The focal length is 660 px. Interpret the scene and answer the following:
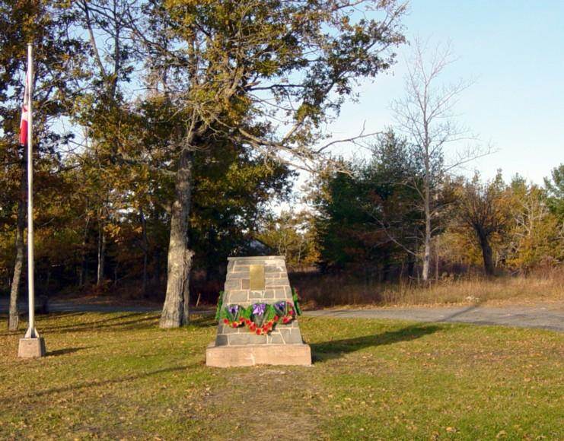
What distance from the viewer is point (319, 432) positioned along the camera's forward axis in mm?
6641

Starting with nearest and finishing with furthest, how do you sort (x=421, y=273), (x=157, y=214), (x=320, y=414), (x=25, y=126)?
(x=320, y=414)
(x=25, y=126)
(x=157, y=214)
(x=421, y=273)

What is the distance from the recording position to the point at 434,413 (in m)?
7.34

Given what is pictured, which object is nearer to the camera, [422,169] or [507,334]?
[507,334]

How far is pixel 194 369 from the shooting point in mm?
10586

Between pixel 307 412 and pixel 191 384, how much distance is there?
7.74 ft

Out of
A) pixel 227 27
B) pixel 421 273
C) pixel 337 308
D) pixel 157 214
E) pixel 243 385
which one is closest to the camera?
pixel 243 385

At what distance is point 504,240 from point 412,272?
6.65 meters

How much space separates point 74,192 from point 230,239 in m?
17.6

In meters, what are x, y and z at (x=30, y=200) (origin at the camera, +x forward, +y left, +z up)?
(13.71, 5.23, 0.42)

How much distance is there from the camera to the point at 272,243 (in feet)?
179

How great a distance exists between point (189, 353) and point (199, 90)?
7.67 meters

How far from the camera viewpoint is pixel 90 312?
98.1ft

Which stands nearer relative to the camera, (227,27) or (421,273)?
(227,27)

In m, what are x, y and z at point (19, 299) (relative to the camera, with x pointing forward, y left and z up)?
(41.94, 16.72, -5.07)

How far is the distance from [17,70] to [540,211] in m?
38.2

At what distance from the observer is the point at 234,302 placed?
10.9m

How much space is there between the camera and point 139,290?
134 ft

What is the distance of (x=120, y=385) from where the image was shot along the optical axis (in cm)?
944

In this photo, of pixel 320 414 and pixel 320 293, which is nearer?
pixel 320 414

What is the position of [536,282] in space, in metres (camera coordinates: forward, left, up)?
(29.06, -11.22, -2.74)

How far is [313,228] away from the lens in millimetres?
44812

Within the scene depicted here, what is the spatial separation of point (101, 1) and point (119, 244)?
932 inches
